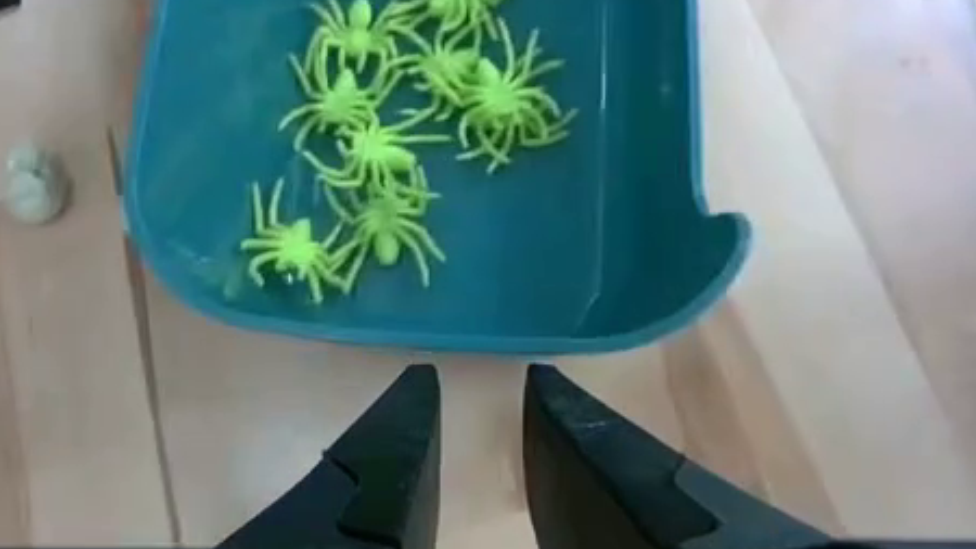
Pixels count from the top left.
jaw tip to the teal bin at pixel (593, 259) distance	7 cm
